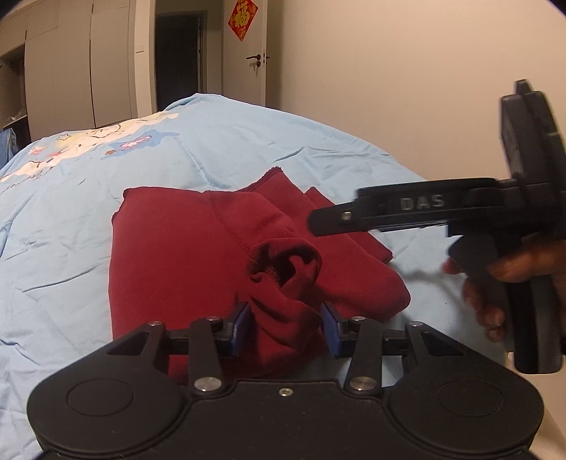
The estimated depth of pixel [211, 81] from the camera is 3.27 meters.
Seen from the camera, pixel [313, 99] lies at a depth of 2.02 meters.
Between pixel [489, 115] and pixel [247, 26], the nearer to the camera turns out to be pixel [489, 115].
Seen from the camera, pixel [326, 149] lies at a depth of 0.57 meters.
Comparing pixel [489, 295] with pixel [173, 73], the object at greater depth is pixel [173, 73].
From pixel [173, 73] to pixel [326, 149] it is 4.08 meters.
